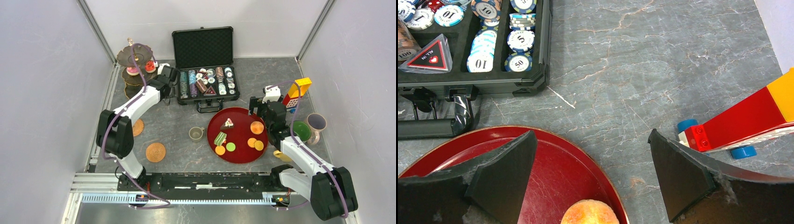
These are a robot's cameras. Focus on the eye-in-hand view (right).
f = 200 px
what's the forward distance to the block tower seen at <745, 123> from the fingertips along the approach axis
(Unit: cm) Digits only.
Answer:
2.8
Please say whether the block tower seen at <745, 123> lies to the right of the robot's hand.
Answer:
yes
